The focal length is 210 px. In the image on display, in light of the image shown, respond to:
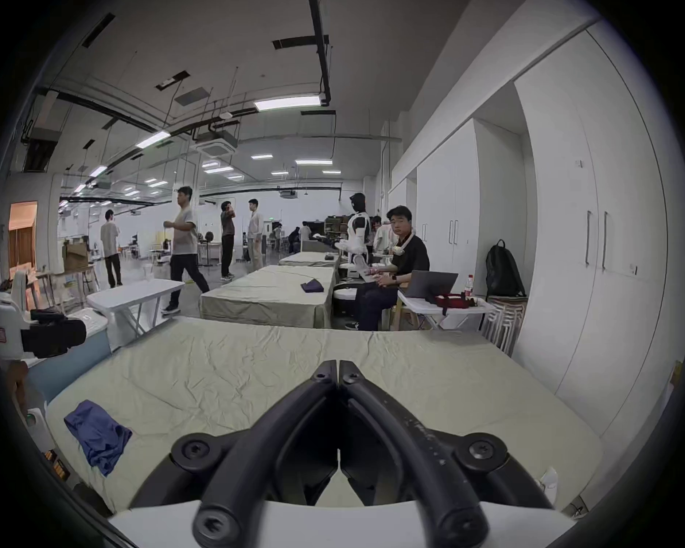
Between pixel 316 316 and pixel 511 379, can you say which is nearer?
pixel 511 379

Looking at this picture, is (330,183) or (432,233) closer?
(432,233)

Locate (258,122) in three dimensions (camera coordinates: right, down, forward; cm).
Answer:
(-278.6, -500.4, 528.9)

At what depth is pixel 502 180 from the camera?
1461mm

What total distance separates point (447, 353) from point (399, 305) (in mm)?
760

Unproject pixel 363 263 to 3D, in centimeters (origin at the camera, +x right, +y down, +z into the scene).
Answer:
(25.6, -13.3, 253.2)

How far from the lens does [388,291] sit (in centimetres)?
168.9

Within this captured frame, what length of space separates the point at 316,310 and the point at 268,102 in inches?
140.56

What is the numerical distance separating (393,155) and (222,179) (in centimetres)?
650.1

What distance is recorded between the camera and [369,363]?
2.716 ft

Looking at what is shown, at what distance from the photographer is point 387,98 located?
4.49m

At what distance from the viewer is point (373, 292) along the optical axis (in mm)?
1734

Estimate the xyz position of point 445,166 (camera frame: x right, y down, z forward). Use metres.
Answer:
(1.259, -1.319, 2.113)

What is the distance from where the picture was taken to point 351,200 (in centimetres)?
250.1

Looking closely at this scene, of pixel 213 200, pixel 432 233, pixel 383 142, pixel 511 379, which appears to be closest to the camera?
pixel 511 379

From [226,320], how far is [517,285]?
97.95 inches

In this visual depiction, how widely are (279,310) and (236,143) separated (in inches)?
199.76

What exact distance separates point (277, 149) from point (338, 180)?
253.6cm

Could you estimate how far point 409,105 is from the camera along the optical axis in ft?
15.19

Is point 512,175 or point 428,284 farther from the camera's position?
point 512,175

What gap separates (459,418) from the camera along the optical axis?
487 millimetres

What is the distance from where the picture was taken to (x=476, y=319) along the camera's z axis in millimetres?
1493

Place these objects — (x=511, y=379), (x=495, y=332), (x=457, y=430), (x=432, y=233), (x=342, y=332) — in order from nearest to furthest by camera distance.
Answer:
1. (x=457, y=430)
2. (x=511, y=379)
3. (x=342, y=332)
4. (x=495, y=332)
5. (x=432, y=233)
